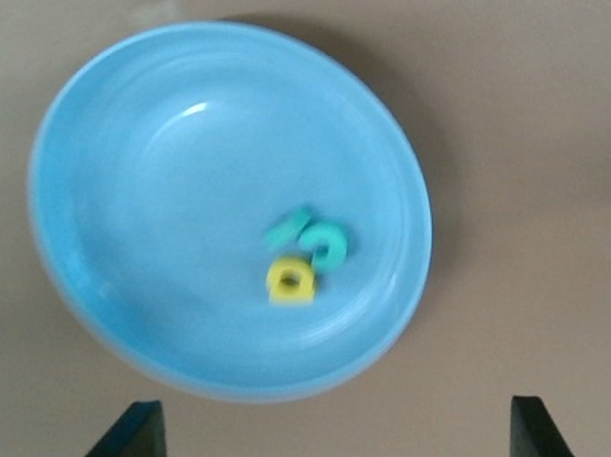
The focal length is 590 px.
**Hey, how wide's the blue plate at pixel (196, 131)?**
About 195 millimetres.

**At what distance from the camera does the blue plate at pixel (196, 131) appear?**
About 286 millimetres from the camera.

